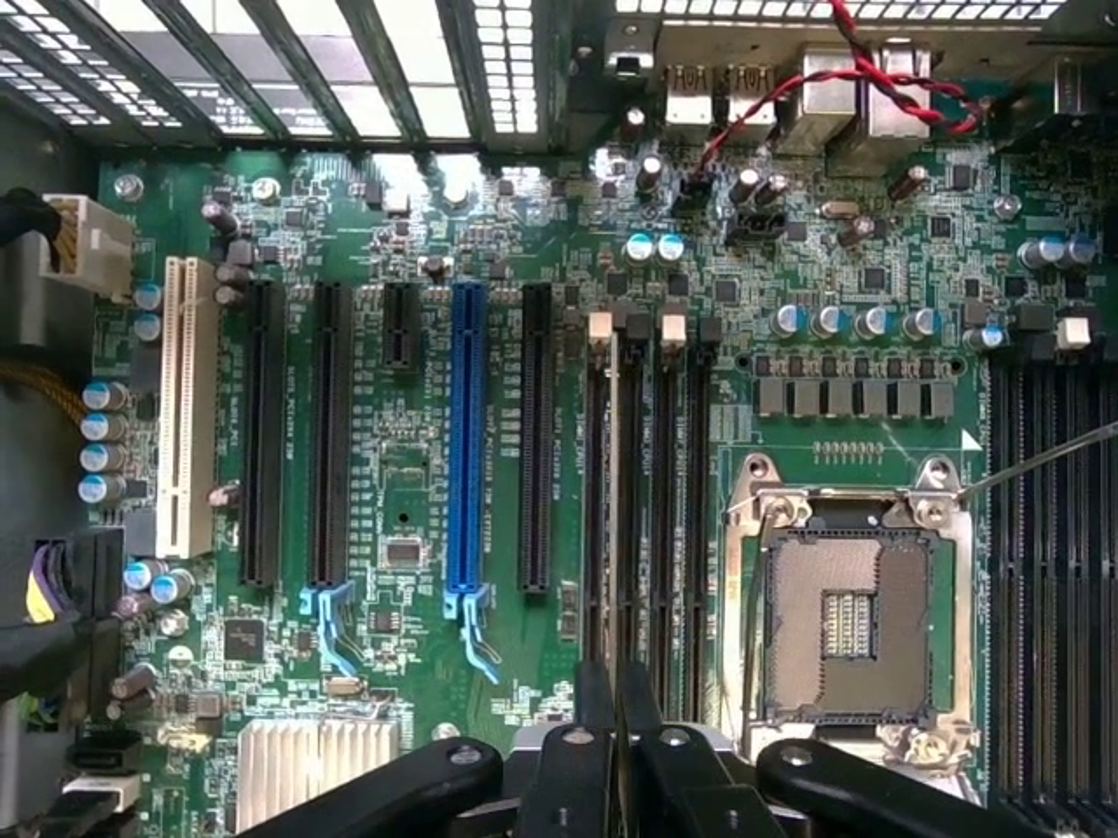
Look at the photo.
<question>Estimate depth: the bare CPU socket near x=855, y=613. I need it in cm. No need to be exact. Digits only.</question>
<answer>21</answer>
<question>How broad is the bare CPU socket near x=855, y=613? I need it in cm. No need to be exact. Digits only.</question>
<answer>5</answer>
